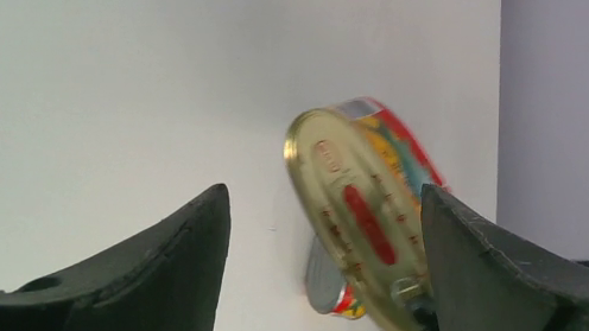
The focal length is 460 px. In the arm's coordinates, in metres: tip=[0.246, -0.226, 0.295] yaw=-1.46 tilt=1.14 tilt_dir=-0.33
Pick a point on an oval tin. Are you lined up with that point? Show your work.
Oval tin: at (360, 169)
Going straight down, the gripper lands at: (81, 192)
Error right in the picture: about 0.078 m
Error up in the picture: about 0.012 m
Picture right, in the arm's axes = (cos(yaw), sin(yaw)) = (cos(-1.46), sin(-1.46)) = (0.111, -0.994)
Picture up, in the arm's axes = (-sin(yaw), cos(yaw)) = (0.994, 0.111)
Move = error right * picture right + error up * picture up = 0.078 * (0.111, -0.994) + 0.012 * (0.994, 0.111) = (0.021, -0.076) m
Goal = tip + move = (0.246, -0.226) + (0.021, -0.076) = (0.267, -0.302) m
Distance to move = sqrt(0.021^2 + (-0.076)^2) = 0.079 m
Lined up (within 0.02 m)? 0.079 >= 0.02, so no
